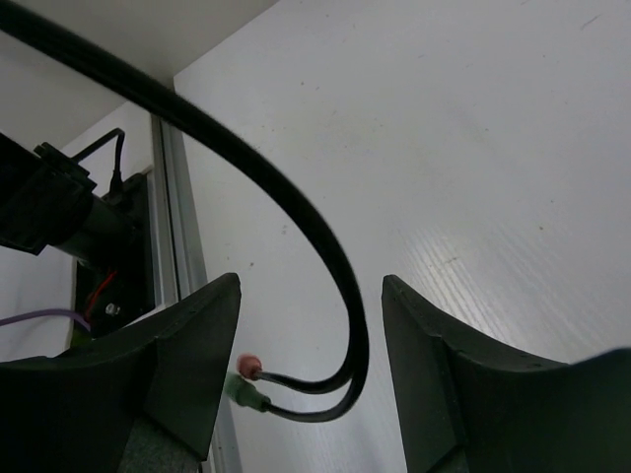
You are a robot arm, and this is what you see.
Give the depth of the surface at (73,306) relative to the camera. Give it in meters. 0.408 m.
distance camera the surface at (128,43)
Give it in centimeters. 53.6 cm.
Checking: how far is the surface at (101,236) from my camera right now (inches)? 14.5 in.
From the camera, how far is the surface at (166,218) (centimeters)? 42.8 cm.
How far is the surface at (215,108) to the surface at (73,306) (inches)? 11.0 in.
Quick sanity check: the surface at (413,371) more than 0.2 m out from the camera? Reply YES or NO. NO.
